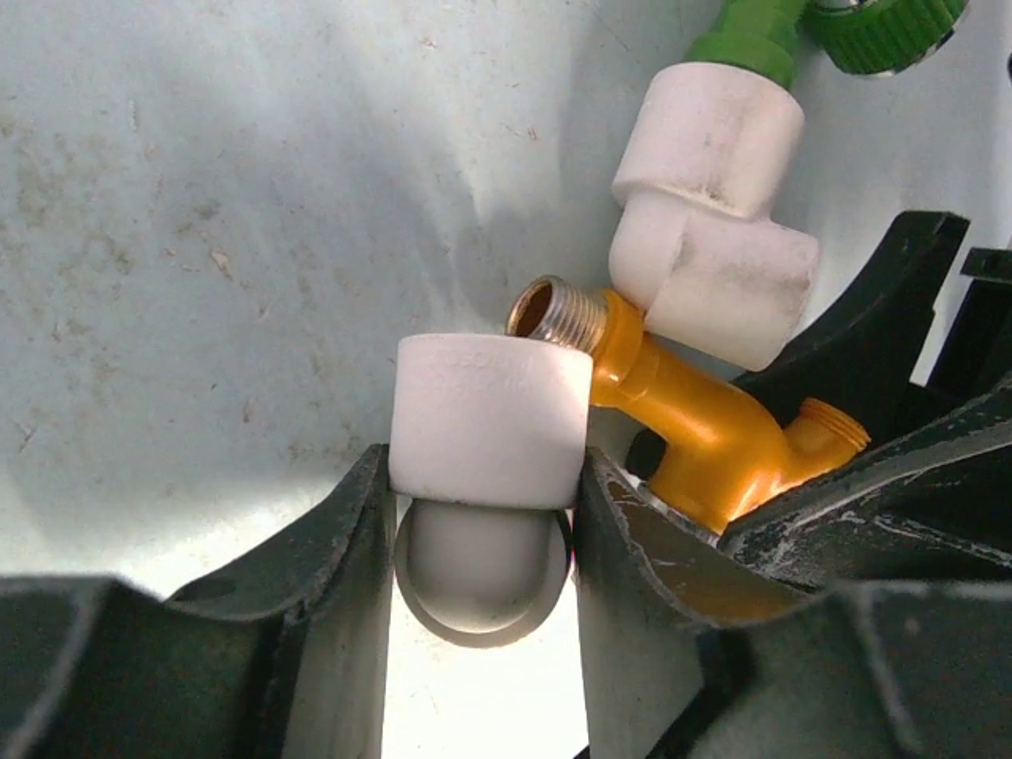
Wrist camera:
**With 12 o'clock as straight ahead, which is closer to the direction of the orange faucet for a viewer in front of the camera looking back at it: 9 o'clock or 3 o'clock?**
9 o'clock

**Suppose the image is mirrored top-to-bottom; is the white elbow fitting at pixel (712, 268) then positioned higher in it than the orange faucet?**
no

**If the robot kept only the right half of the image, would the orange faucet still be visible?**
yes

